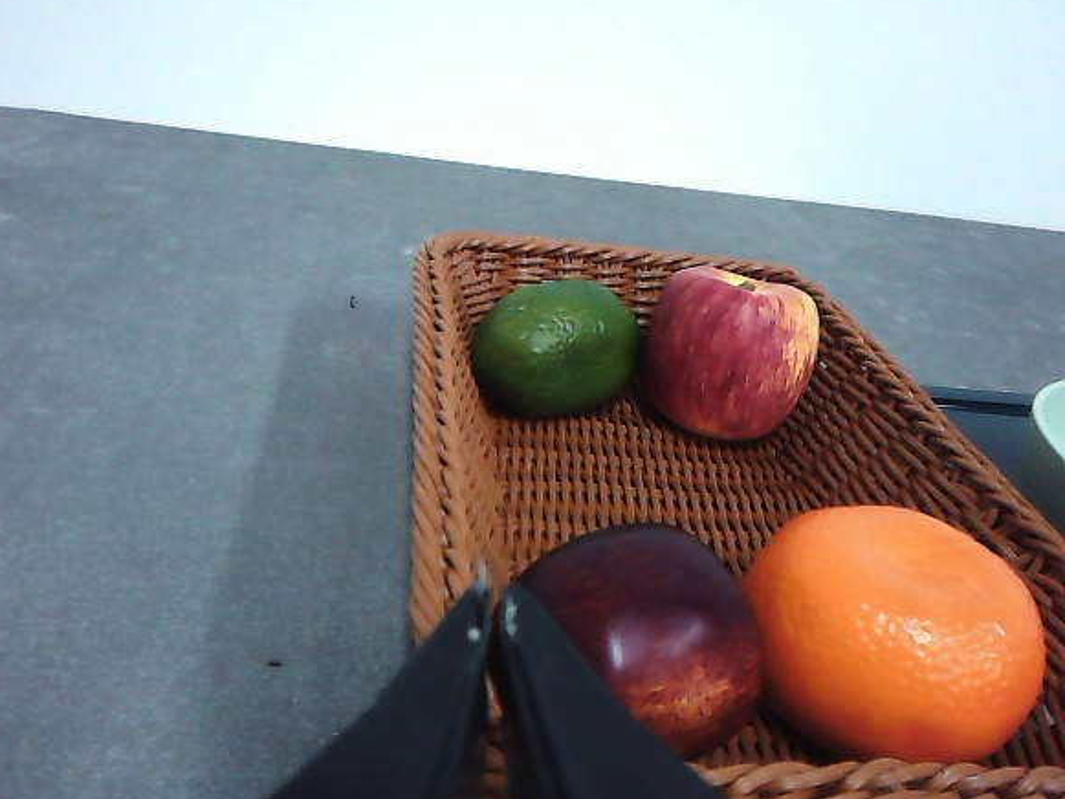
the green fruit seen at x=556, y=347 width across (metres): 0.07
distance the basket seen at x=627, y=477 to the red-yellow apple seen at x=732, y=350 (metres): 0.07
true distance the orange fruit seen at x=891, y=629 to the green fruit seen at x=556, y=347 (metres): 0.17
